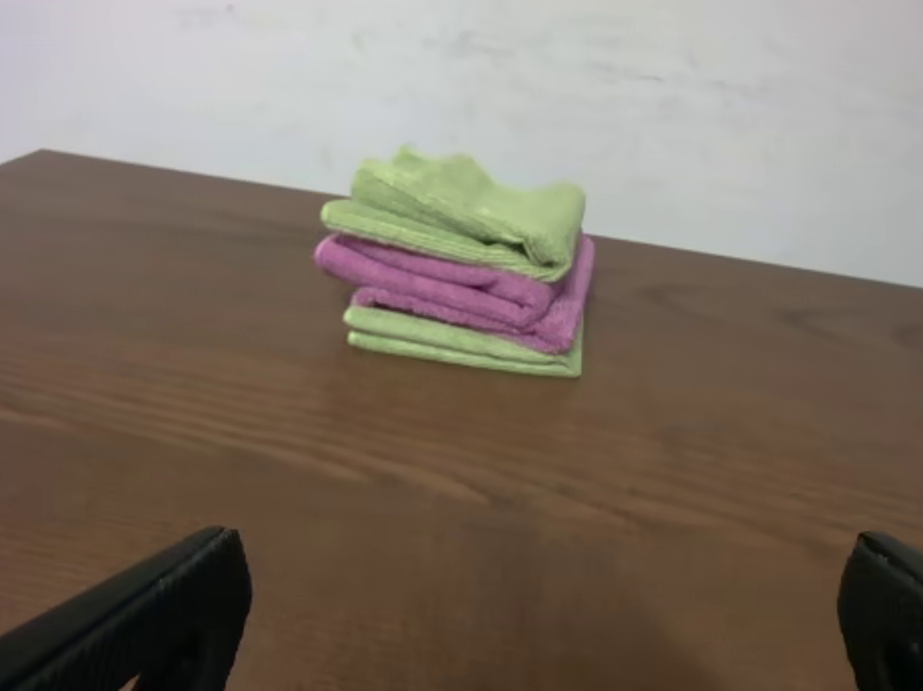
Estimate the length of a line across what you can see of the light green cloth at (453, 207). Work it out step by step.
Actual span ≈ 14.3 cm
Endpoints: (354, 185), (579, 235)
Span in pixels = √((579 - 354)² + (235 - 185)²) = 230 px
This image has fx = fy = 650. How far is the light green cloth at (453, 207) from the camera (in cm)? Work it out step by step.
Distance = focal length × actual span / span in pixels = 650 × 14.3 / 230 = 40.4 cm
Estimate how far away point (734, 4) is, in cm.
55.6
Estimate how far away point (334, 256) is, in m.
0.404
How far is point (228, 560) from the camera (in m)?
0.092
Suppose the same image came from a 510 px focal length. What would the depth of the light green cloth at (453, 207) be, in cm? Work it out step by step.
Distance = focal length × actual span / span in pixels = 510 × 14.3 / 230 = 31.7 cm
